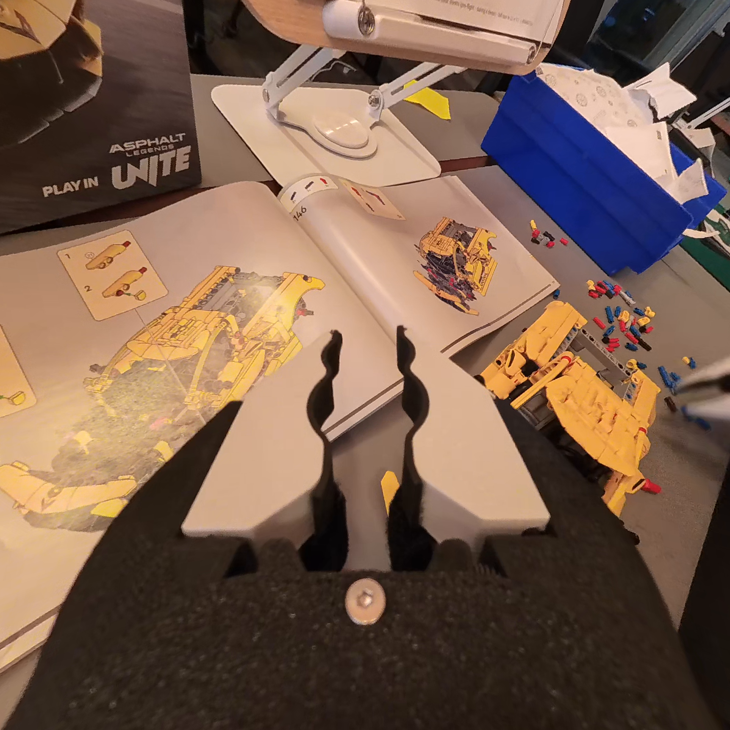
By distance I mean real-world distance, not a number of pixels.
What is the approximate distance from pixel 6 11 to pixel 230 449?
220mm

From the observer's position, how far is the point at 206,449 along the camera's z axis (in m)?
0.080

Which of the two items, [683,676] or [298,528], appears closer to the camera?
[683,676]

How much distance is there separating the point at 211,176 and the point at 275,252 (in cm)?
11.6

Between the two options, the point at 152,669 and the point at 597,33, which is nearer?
the point at 152,669

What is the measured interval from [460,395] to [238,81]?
1.431 ft

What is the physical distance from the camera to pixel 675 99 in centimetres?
44.8

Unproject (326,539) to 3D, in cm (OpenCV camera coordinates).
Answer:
(-2.0, 9.5, 18.8)

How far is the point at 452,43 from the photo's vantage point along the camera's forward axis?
0.238 m

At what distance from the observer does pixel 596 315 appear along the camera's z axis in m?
0.386

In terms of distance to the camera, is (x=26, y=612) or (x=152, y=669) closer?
(x=152, y=669)

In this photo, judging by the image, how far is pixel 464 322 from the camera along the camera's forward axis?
0.265 metres

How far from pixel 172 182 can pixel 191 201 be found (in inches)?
1.53

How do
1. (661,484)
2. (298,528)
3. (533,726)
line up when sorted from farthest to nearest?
(661,484) > (298,528) > (533,726)

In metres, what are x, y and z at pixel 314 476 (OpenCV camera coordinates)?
(-0.011, 0.024, 0.073)

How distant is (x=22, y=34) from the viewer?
0.514ft

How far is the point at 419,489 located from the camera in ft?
0.234

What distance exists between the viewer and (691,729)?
40 mm

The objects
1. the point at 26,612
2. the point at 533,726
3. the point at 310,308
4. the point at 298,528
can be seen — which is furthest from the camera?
the point at 310,308

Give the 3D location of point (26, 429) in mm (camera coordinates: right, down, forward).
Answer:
(-159, 30, 166)

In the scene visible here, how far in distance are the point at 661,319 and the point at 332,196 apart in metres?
0.446

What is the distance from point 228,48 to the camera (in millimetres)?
1628

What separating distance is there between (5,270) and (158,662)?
0.814ft
